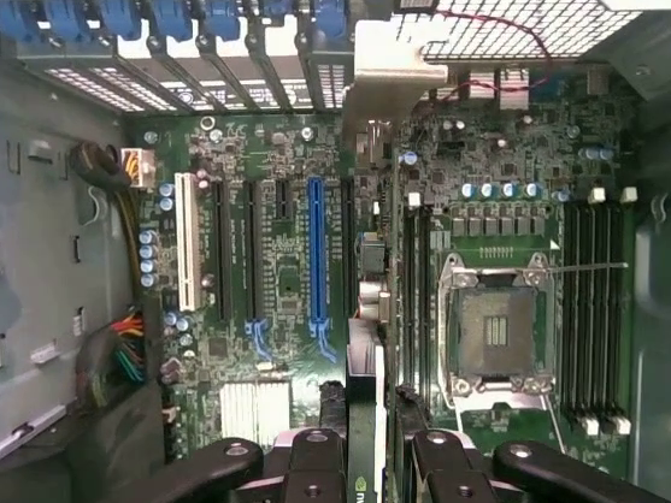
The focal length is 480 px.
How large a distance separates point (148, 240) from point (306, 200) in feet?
0.336

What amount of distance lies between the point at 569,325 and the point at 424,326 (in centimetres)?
9.5

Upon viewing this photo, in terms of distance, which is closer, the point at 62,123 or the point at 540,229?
the point at 62,123

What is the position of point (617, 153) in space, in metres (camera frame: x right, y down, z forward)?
(0.182, -0.063, 0.300)

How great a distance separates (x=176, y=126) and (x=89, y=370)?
155 millimetres

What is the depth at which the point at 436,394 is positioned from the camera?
309 millimetres

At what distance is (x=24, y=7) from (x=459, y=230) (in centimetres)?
24.3

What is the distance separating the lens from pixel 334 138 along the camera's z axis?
30.3cm

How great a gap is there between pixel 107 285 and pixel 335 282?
13.7cm

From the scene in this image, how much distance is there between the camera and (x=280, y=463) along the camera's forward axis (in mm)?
102

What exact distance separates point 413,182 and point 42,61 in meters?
0.204

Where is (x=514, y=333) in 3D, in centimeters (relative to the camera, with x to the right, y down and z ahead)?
(11.7, 5.4, 30.7)

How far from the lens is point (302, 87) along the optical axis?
0.814 feet

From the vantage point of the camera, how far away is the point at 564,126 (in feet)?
0.984

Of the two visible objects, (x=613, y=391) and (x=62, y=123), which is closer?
(x=62, y=123)

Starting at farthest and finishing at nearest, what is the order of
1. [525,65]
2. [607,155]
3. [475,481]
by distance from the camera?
[607,155] → [525,65] → [475,481]

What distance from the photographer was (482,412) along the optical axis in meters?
0.308

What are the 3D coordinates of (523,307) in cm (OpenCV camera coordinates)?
(12.2, 3.6, 30.5)

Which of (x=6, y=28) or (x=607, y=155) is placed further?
(x=607, y=155)

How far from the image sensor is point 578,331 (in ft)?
1.004

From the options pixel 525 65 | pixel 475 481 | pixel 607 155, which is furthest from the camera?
pixel 607 155

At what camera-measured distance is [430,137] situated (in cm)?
30.1

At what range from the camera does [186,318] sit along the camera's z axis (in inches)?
12.10
